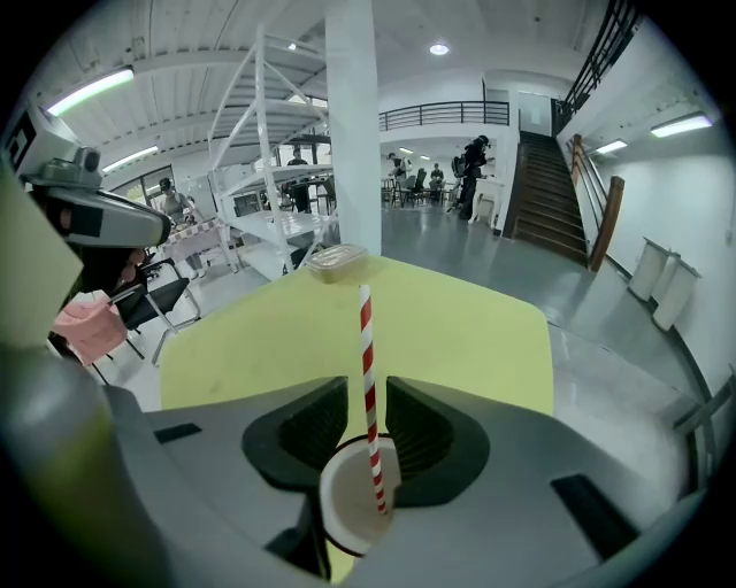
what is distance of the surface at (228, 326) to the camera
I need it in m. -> It's roughly 0.324 meters from the lens.
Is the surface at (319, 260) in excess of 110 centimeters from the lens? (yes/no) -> no
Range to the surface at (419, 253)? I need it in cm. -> Somewhere near 170.0 centimeters.
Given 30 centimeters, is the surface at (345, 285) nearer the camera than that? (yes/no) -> no
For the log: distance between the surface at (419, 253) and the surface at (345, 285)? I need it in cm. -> Best guess: 145.3 centimeters.
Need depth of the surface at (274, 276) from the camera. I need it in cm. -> It's 160.5 centimeters away.
